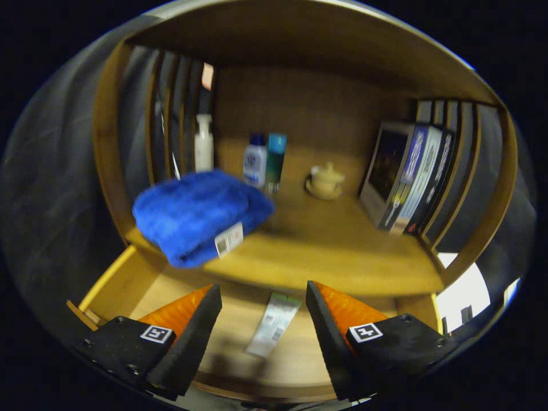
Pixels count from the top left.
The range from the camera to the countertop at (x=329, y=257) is 0.264 meters.
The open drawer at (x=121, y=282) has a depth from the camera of 0.201 meters.
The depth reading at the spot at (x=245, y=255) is 0.252 meters.
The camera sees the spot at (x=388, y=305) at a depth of 0.288 meters.
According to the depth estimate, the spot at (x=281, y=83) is 0.392 meters from the camera.
